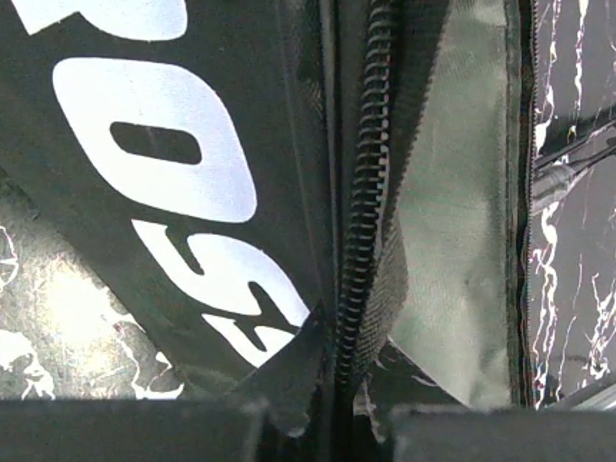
Prompt: From where this photo was taken, how far away is the surface at (315, 80)? Measure in m.
Response: It's about 0.090 meters away.

Prompt: please estimate depth for the surface at (55, 445)
Measure in m.
Response: 0.033 meters from the camera.

Prompt: What's the depth to the surface at (333, 119)? Measure in m.
Response: The depth is 0.087 meters.

Prompt: Let me know the depth of the surface at (542, 86). Measure in m.
Response: Close to 0.396 meters.

Prompt: Please identify which of the surface at (516, 434) and the surface at (549, 298) is nearest the camera.
Response: The surface at (516, 434), by the look of it.

Prompt: Give me the depth of the surface at (339, 411). Measure in m.
Response: It's about 0.077 meters away.

